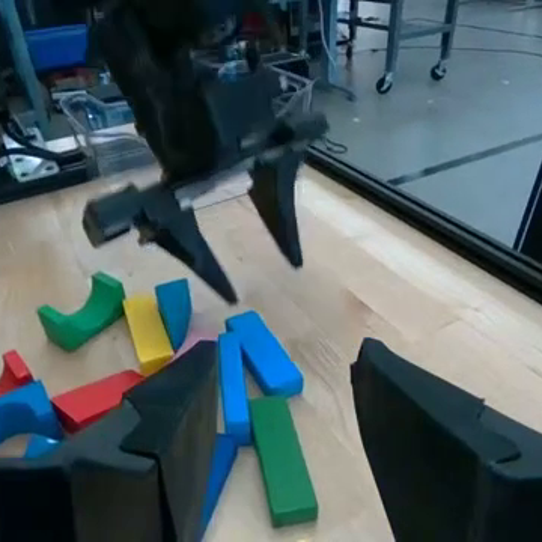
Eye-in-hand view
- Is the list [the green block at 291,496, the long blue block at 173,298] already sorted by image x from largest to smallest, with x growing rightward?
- yes
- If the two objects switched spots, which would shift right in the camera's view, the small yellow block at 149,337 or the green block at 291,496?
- the small yellow block
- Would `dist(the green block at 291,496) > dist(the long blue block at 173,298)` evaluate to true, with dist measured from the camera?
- no
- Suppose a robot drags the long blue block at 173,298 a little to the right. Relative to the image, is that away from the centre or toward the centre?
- toward the centre
